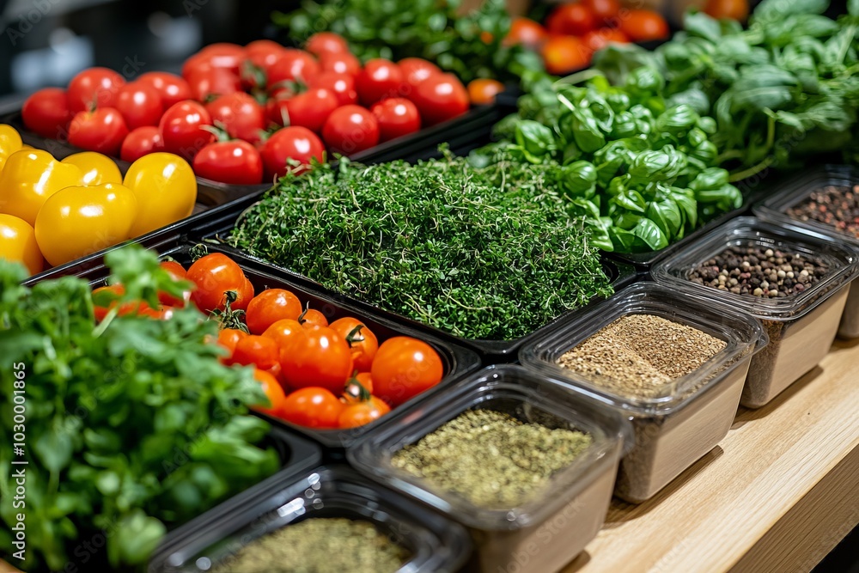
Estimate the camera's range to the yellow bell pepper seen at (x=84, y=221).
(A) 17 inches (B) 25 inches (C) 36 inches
B
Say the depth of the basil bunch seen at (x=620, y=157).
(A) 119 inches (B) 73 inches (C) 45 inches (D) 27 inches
D
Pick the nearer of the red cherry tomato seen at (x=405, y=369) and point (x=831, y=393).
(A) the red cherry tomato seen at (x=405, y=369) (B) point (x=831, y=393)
A
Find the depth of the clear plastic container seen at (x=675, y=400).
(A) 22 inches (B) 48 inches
A
